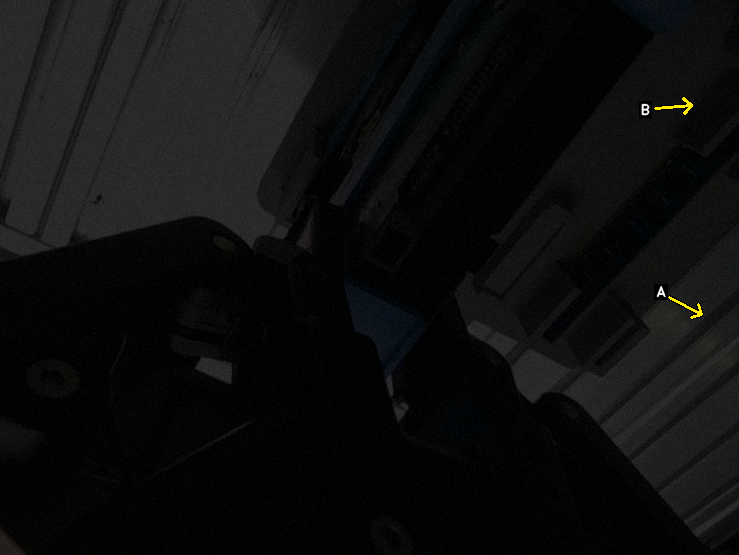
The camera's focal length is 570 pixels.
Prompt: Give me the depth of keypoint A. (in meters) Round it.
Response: 0.33m

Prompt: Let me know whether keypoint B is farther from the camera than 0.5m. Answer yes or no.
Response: no

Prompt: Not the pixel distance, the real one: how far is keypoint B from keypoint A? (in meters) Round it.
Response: 0.13m

